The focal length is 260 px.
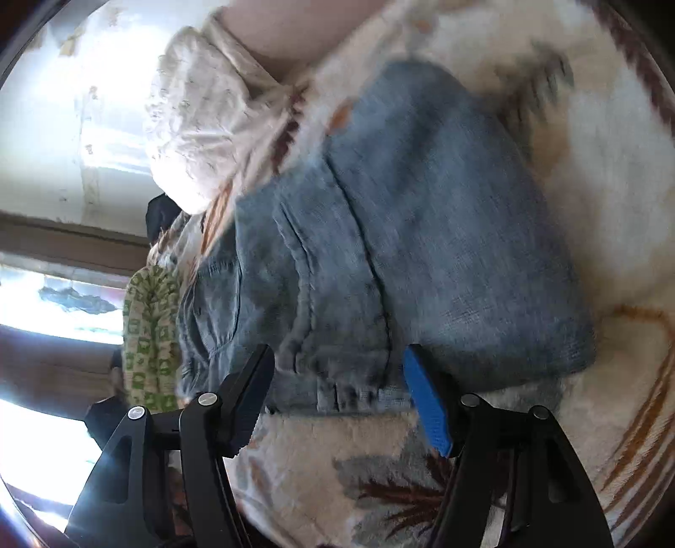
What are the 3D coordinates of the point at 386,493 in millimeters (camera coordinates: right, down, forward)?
(32, 133, 119)

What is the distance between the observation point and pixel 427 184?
0.118 meters

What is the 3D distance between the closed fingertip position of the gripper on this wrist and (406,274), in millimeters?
54

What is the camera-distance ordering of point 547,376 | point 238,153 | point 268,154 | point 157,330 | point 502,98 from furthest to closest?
point 157,330 > point 238,153 > point 268,154 > point 502,98 > point 547,376

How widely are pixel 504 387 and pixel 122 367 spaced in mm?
766

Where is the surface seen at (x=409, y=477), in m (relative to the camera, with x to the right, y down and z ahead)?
(0.042, 0.112, 0.112)

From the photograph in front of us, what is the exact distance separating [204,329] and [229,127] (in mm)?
304

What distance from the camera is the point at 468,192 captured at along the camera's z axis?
9.9 cm

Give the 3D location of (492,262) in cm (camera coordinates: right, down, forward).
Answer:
(6.6, -0.8, 9.5)

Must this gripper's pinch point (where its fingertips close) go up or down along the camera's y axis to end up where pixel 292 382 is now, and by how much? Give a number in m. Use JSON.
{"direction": "down", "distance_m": 0.038}

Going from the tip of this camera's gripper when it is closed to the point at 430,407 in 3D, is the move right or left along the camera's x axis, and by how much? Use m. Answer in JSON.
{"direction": "right", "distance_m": 0.031}

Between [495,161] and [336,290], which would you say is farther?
[336,290]

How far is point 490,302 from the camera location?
0.313 feet

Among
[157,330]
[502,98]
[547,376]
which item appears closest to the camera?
[547,376]

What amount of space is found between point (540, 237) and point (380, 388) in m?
0.112

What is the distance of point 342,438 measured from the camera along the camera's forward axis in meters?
0.154

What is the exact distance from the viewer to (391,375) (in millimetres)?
134

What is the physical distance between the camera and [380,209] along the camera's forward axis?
0.456ft

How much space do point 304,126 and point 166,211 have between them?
1.872 ft

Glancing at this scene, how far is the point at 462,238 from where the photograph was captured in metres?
0.104

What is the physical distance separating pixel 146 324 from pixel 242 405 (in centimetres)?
65.7

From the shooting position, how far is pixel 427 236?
0.395 feet

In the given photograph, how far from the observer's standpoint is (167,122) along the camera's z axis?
14.27 inches

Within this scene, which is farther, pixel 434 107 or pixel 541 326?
pixel 434 107

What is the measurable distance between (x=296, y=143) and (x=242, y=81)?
0.186 meters

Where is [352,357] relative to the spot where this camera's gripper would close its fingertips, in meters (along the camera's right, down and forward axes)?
(0.009, 0.009, 0.020)

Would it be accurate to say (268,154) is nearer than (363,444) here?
No
